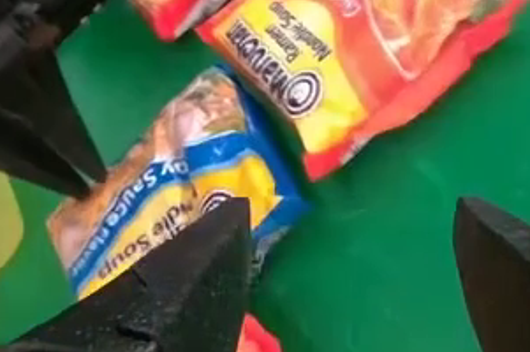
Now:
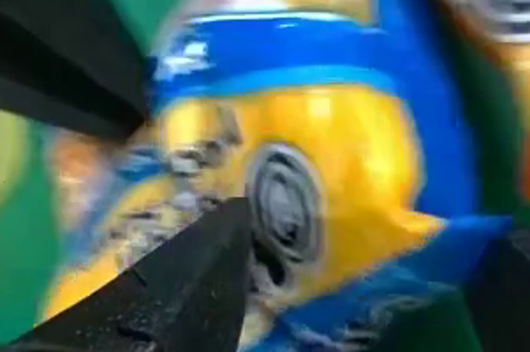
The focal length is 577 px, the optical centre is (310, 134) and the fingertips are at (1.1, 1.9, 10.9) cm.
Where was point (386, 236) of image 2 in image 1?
[265, 207]
